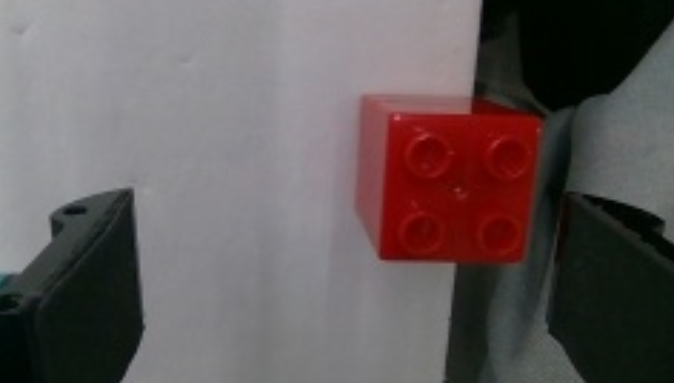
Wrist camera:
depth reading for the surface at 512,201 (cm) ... 13.3
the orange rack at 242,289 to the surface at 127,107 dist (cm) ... Orange rack not found
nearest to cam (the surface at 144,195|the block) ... block
